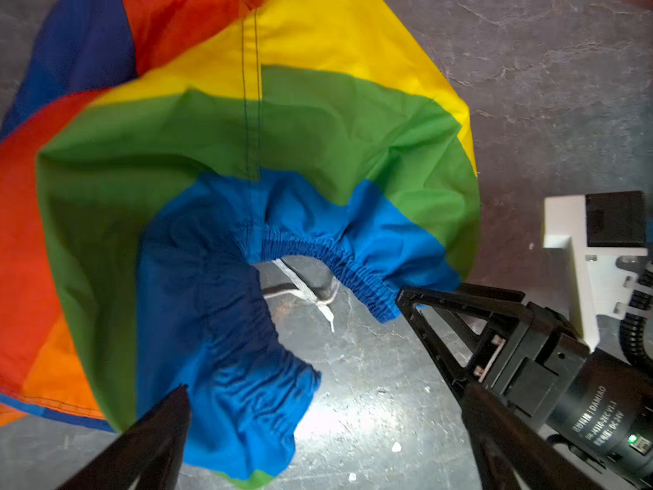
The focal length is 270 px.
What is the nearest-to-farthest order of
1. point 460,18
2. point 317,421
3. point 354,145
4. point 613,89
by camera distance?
point 354,145 → point 317,421 → point 460,18 → point 613,89

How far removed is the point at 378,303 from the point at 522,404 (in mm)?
112

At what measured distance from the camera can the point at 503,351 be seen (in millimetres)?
153

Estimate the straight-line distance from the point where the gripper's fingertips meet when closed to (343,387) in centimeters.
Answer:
17.8

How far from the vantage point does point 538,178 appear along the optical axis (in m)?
0.30

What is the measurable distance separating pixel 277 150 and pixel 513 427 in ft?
0.48

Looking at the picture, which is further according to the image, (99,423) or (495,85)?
(495,85)

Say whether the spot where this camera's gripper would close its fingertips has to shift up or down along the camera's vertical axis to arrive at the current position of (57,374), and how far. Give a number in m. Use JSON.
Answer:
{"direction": "down", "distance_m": 0.020}

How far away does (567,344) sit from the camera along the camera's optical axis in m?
0.14

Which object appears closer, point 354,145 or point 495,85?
point 354,145

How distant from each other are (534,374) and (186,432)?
16.9 cm

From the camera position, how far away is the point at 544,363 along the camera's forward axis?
5.84 inches

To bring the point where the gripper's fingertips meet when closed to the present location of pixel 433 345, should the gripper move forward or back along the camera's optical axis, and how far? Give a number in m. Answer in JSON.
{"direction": "forward", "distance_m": 0.093}

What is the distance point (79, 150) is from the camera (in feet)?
0.40

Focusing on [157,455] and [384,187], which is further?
[384,187]

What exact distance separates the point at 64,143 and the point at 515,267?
1.205 ft

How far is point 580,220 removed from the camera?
167 millimetres

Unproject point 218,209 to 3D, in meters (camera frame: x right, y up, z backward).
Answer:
(-0.066, 0.020, -0.169)

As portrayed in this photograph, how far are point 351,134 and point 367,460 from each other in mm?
271

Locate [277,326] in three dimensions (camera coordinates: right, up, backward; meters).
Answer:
(-0.043, -0.067, -0.244)

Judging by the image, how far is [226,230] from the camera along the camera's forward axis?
0.18 metres

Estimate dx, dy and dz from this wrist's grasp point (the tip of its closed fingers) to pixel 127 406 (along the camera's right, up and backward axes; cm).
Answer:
(-8.6, -1.6, -2.6)

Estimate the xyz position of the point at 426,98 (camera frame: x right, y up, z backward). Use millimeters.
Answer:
(59, 81, -162)

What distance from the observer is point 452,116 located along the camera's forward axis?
17.7 cm

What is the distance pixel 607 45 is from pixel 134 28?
49.3 cm

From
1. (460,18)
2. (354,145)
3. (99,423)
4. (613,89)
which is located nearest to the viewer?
(354,145)

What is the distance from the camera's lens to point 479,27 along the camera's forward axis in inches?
11.27
